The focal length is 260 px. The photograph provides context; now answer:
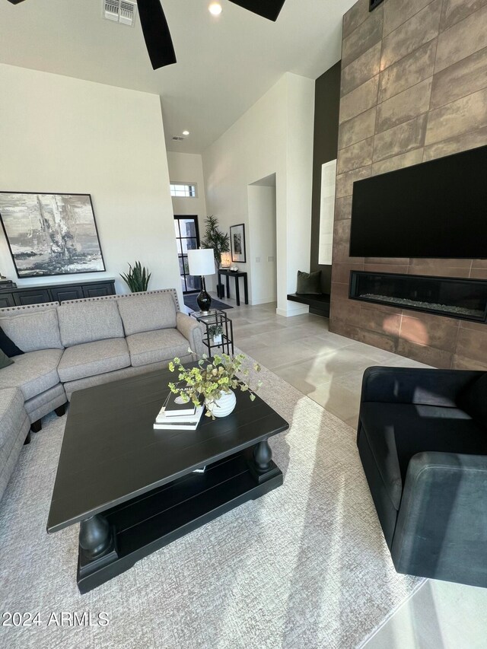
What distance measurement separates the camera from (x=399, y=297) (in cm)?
323

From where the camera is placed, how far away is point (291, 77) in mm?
4203

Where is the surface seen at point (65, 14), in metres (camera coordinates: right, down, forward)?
(-1.95, -3.38, 2.86)

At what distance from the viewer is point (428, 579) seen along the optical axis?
1.11 m

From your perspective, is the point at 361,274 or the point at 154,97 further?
the point at 154,97

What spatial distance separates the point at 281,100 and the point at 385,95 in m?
2.09

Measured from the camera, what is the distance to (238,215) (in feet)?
20.1

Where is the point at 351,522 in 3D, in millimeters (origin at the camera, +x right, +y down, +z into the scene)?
(552, 1007, 1335)

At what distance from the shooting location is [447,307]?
9.11 ft

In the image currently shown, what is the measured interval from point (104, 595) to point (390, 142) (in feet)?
14.1

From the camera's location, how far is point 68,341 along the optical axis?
2.62 metres

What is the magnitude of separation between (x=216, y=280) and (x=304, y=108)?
182 inches

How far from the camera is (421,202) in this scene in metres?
2.76

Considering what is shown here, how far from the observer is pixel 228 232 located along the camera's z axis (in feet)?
22.0

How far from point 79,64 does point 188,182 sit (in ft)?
13.1

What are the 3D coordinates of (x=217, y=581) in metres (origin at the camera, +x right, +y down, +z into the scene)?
(-0.11, 1.10, 1.12)

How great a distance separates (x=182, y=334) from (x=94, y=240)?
9.18ft

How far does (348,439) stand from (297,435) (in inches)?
14.2

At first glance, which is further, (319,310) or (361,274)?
(319,310)

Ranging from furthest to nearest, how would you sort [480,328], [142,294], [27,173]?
[27,173], [142,294], [480,328]

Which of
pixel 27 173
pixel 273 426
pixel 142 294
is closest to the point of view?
pixel 273 426

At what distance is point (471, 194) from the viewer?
2.40 m

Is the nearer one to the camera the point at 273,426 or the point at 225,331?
the point at 273,426
